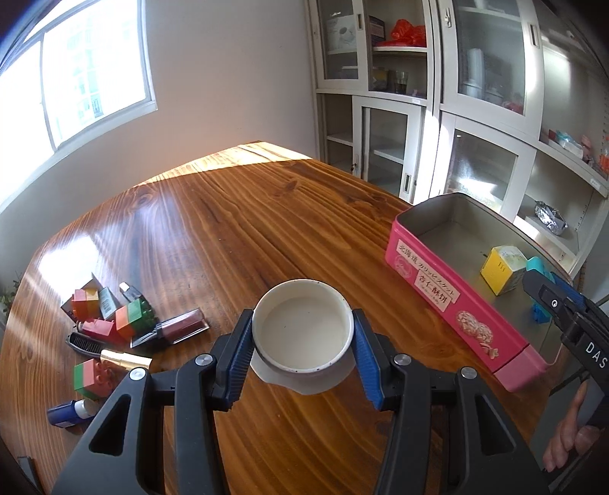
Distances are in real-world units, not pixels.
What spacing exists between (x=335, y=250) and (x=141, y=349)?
262 mm

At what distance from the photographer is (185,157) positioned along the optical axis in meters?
1.10

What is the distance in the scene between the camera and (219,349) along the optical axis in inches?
3.33

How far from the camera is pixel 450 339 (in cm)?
19.0

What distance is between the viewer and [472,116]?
1.960ft

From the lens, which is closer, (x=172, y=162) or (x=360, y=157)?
(x=172, y=162)

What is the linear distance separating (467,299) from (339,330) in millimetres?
143

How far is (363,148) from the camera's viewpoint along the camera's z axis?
3.978 ft

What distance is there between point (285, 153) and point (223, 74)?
845 mm

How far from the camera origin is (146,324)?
0.21 metres

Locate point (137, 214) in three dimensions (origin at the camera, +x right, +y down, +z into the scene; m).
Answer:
(-0.376, -0.092, 0.442)

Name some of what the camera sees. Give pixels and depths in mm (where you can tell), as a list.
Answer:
- lip gloss tube [179, 328]: 205 mm
- black comb [85, 345]
- gold lipstick [125, 360]: 170 mm
- small white bowl [302, 329]: 114 mm
- pink tin box [449, 293]: 192 mm
- blue-capped tube [68, 413]

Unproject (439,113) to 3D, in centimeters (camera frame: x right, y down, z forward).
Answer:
(57.3, -58.4, 71.2)

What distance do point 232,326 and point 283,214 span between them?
0.21 meters

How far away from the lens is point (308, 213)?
1.223 feet

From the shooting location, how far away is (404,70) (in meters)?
0.86

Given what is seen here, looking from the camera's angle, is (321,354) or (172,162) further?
(172,162)

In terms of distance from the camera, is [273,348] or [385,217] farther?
[385,217]
